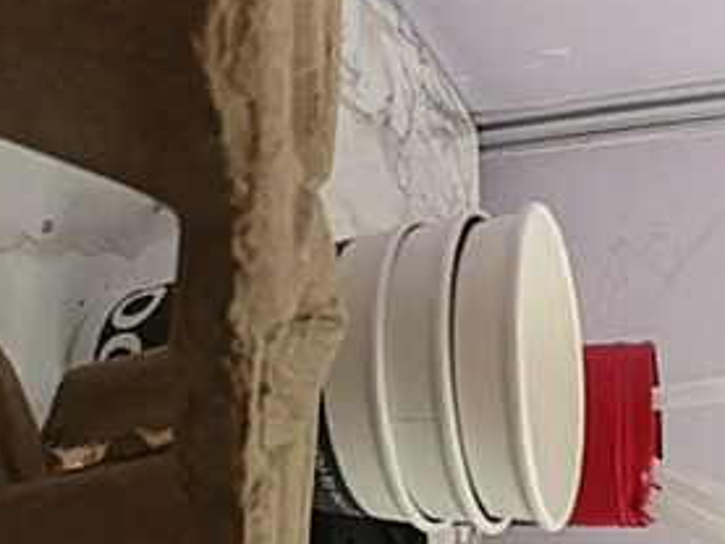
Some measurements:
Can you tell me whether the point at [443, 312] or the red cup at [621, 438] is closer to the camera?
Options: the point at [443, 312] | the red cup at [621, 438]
the point at [443, 312]
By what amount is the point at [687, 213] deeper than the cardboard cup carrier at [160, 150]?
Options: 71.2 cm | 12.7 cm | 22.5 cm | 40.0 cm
71.2 cm
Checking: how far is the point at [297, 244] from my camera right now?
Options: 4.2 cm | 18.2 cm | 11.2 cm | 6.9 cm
6.9 cm
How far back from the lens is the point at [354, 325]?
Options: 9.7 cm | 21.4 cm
21.4 cm
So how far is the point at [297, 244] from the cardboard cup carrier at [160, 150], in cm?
1.3 cm
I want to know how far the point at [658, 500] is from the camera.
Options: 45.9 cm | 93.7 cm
45.9 cm
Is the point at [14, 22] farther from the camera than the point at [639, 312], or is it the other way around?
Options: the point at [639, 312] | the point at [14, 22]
the point at [639, 312]
